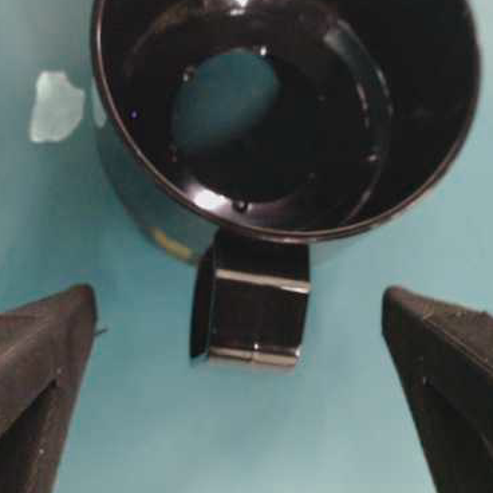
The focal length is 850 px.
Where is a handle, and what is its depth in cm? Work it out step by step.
Location: (251, 310)
Edges: (243, 360), (258, 240)
Span in the image = sqrt((258 - 243)^2 + (360 - 240)^2) = 121 px
True span ≈ 2.2 cm
Distance = focal length * true span / span in the image = 850 * 2.2 / 121 = 15.5 cm
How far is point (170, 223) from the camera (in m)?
0.170
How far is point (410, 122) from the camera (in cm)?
19.2
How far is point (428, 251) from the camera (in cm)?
21.8
